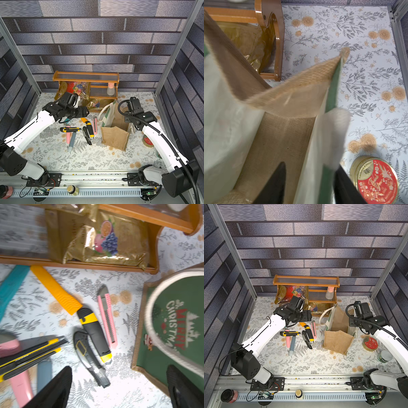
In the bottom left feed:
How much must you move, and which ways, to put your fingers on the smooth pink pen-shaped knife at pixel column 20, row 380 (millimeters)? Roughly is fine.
200 mm to the left, then 146 mm down, then 81 mm forward
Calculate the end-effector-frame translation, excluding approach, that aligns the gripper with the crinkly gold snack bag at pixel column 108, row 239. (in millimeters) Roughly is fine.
23 mm to the left, then 96 mm up
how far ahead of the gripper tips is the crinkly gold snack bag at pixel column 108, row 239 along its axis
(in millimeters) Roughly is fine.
around 261 mm
